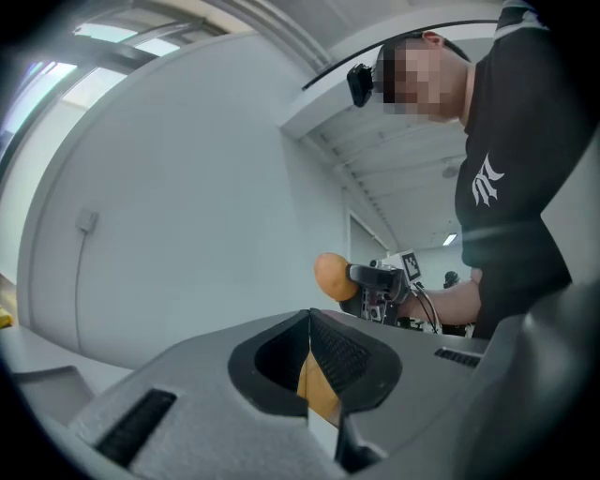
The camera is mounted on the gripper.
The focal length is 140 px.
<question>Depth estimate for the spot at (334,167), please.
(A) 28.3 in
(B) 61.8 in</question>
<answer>B</answer>
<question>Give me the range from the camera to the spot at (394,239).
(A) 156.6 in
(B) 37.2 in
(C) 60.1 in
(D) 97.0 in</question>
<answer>A</answer>
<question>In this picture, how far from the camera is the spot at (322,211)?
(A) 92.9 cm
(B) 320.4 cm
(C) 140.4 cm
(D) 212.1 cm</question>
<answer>C</answer>
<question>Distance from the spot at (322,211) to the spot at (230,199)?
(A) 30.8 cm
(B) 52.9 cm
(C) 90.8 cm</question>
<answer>C</answer>
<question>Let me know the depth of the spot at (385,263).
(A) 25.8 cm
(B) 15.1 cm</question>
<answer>A</answer>
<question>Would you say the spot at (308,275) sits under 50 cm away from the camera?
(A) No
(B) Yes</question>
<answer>A</answer>
